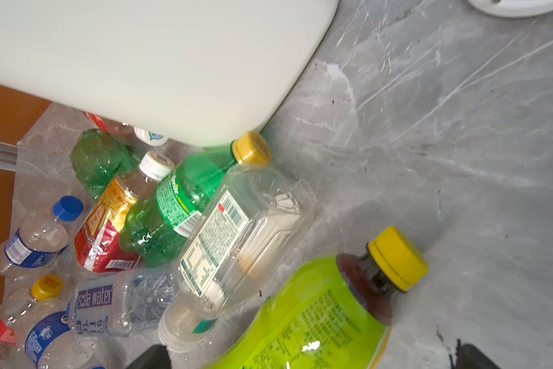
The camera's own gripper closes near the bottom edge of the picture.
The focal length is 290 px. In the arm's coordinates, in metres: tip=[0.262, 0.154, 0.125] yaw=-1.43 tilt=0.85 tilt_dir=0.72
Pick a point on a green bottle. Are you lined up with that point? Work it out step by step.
Green bottle: pixel (161, 220)
Where the gripper would land, going straight down: (368, 327)
Gap right in the image ≈ -0.177 m
Gap up in the image ≈ 0.061 m
Image right, in the arm's axes = (cos(yaw), sin(yaw)) = (cos(-1.43), sin(-1.43)) = (0.140, -0.990)
Image up, in the arm's axes = (-sin(yaw), cos(yaw)) = (0.990, 0.140)
Move = gap right × image right + gap up × image up = -0.177 × (0.140, -0.990) + 0.061 × (0.990, 0.140) = (0.036, 0.184) m
Target = tip + move = (0.262, 0.154) + (0.036, 0.184) = (0.298, 0.338) m
Length of the move = √(0.036² + 0.184²) = 0.187 m
Lined up (within 0.02 m)? 0.187 ≥ 0.02, so no
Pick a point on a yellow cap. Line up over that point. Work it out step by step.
Yellow cap: pixel (399, 258)
Where the gripper would land, going straight down: (368, 327)
Gap right in the image ≈ 0.015 m
Gap up in the image ≈ 0.031 m
Image right, in the arm's axes = (cos(yaw), sin(yaw)) = (cos(-1.43), sin(-1.43)) = (0.140, -0.990)
Image up, in the arm's axes = (-sin(yaw), cos(yaw)) = (0.990, 0.140)
Move = gap right × image right + gap up × image up = 0.015 × (0.140, -0.990) + 0.031 × (0.990, 0.140) = (0.033, -0.011) m
Target = tip + move = (0.262, 0.154) + (0.033, -0.011) = (0.295, 0.143) m
Length of the move = √(0.033² + (-0.011)²) = 0.035 m
Lined up already (within 0.02 m)? 0.035 ≥ 0.02, so no
